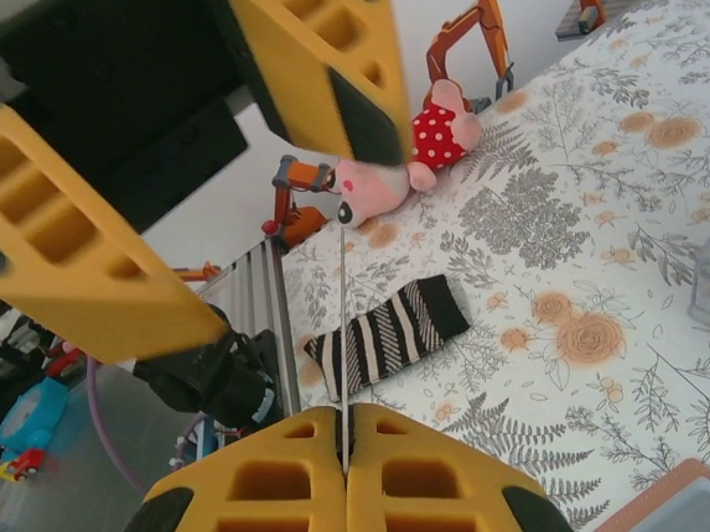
- the spot at (x=385, y=94) distance from lens: 105 mm
- the spot at (x=320, y=45) depth: 109 mm
- foreground pick, the spot at (x=341, y=88) vs the spot at (x=97, y=246): the spot at (x=97, y=246)
- the spot at (x=381, y=432) camera depth: 81 mm
- the spot at (x=150, y=64) z distance from camera: 136 mm
- distance from camera to the spot at (x=692, y=205): 382 mm
